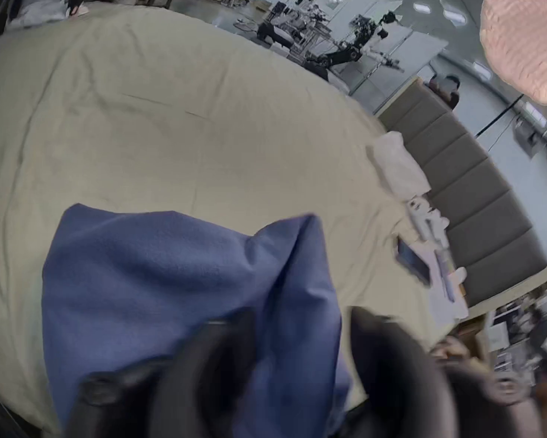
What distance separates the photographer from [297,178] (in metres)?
0.319

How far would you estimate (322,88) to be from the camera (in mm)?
753

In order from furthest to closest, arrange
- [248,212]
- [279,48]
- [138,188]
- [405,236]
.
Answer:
[279,48], [405,236], [248,212], [138,188]

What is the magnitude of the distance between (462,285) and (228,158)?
0.815m

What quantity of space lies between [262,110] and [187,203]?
26.9cm

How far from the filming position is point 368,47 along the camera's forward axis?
5.759ft

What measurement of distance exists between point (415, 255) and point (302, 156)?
336 mm

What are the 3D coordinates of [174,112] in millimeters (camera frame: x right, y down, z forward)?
(-142, -145, 254)

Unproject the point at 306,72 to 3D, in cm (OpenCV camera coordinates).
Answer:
(12.9, -66.7, 80.3)

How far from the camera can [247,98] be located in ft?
1.227

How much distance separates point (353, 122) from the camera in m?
0.686

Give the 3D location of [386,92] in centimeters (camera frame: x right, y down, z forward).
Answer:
(148.8, -175.8, 225.1)

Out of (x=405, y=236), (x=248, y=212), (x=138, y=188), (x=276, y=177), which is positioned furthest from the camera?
(x=405, y=236)

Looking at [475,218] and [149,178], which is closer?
[149,178]

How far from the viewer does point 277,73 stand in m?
0.566

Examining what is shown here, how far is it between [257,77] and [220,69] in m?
0.107

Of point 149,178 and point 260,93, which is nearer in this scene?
point 149,178

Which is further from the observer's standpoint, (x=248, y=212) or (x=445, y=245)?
(x=445, y=245)

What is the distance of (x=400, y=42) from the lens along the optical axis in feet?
6.870

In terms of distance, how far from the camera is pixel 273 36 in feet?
9.018

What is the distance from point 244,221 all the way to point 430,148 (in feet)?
3.136

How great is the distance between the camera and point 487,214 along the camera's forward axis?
1.592ft

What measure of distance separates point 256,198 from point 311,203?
3.61 inches
